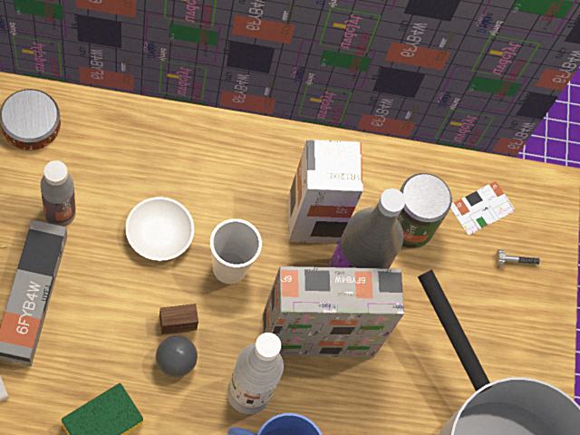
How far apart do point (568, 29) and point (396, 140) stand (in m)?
0.329

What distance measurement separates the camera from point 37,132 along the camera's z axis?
1766 millimetres

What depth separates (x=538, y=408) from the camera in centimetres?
171.3

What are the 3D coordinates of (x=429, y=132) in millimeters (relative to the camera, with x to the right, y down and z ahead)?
(257, -157, 2303)

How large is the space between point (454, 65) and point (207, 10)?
41.9 centimetres

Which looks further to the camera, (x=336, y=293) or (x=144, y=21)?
(x=144, y=21)

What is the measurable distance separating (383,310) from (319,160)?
0.717ft

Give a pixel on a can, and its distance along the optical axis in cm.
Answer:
(30, 119), 177.3 cm

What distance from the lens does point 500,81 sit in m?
2.102

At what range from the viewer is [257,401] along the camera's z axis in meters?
1.626

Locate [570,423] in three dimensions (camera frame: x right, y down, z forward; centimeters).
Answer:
(37.6, 27.7, 167.3)

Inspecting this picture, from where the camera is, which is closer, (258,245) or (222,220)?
(258,245)

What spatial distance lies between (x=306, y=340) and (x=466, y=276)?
288mm

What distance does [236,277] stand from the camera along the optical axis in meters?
1.722

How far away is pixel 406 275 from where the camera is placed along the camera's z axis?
70.67 inches

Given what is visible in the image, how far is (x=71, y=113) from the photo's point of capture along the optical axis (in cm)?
182.3

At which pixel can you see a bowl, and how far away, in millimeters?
(159, 228), 1769 millimeters

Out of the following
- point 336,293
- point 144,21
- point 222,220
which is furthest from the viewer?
point 144,21

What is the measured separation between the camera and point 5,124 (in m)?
1.765
